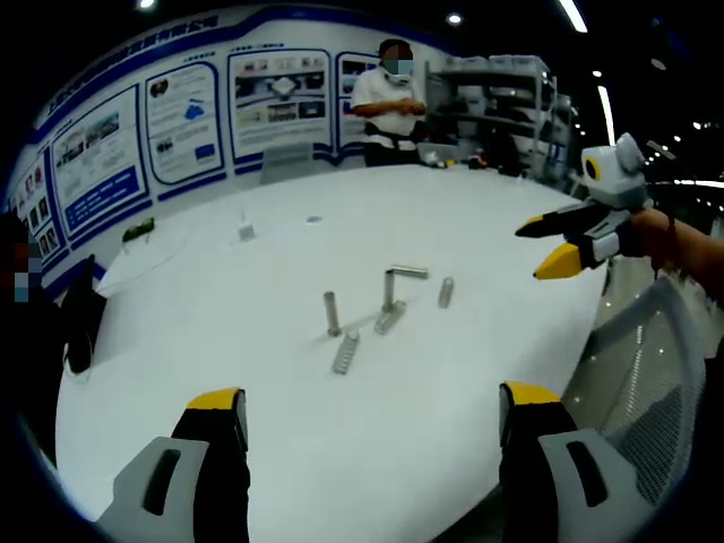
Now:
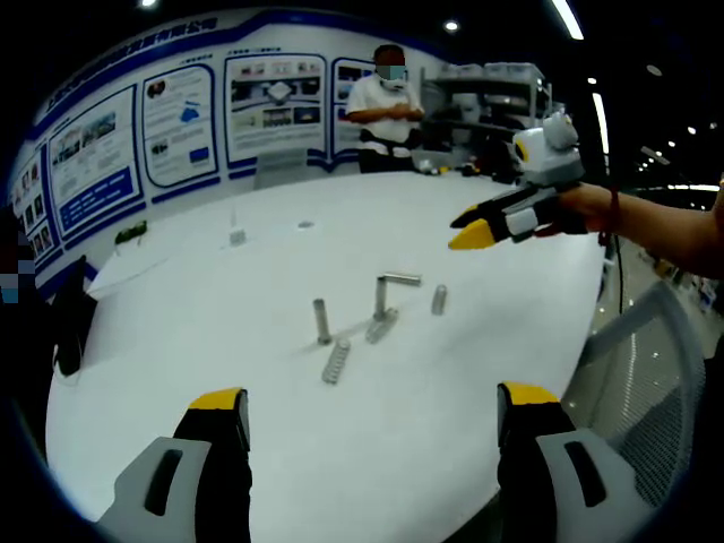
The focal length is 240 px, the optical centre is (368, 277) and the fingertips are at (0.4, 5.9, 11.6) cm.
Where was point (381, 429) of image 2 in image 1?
[385, 422]
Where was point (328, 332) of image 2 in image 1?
[338, 324]
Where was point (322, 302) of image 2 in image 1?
[333, 295]
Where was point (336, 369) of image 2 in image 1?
[345, 360]
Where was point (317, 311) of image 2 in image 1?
[327, 304]
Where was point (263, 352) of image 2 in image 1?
[272, 345]
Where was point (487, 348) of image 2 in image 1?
[492, 341]
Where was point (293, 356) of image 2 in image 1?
[302, 349]
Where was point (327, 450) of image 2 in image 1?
[335, 440]
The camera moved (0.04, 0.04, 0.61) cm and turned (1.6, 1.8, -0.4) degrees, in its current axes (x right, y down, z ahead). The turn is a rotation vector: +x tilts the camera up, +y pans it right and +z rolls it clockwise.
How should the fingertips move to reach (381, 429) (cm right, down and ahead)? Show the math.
Same point in image 1: (385, 422)
Lens distortion: too large to triangulate
Depth by eye ≈ 18.1 cm
Right of the camera ≈ 1.2 cm
Down from the camera ≈ 13.4 cm
Offset = (right, down, depth) − fingertips = (1.2, 13.4, 18.1) − (0.4, 5.9, 11.6) = (0.8, 7.5, 6.5) cm
Between the fingers? no
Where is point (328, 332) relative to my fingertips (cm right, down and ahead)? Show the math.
Same point in image 1: (338, 324)
Lens distortion: small
Corrected for the turn = (338, 324) rotated by (-1.6, -1.8, 0.4) degrees = (330, 331)
Shift in x = 330 − 328 = 2 px, too small to triangulate
Depth by eye ≈ 26.3 cm
Right of the camera ≈ -4.4 cm
Down from the camera ≈ 6.2 cm
Offset = (right, down, depth) − fingertips = (-4.4, 6.2, 26.3) − (0.4, 5.9, 11.6) = (-4.8, 0.3, 14.7) cm
Between the fingers? no
